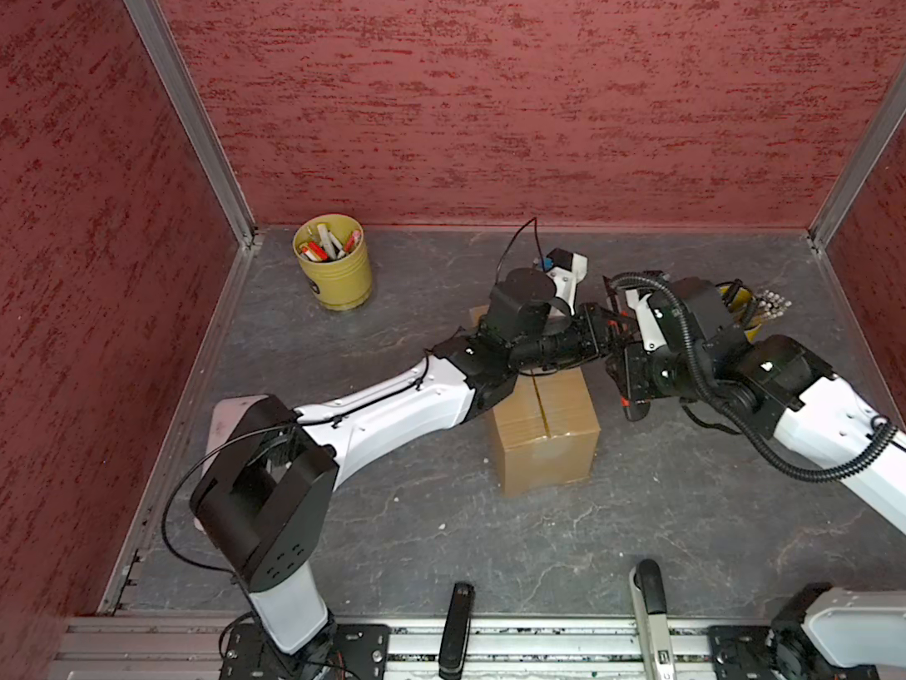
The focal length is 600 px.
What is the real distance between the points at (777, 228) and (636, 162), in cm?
36.9
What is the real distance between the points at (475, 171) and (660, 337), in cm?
64.2
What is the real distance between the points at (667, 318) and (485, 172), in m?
0.645
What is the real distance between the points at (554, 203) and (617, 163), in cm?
15.6
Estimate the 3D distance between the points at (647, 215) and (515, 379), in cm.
69.0
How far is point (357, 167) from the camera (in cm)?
114.2
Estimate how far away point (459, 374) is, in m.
0.615
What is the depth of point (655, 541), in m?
0.852
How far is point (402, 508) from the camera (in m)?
0.880
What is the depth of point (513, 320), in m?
0.631
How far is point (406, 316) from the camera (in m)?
1.105
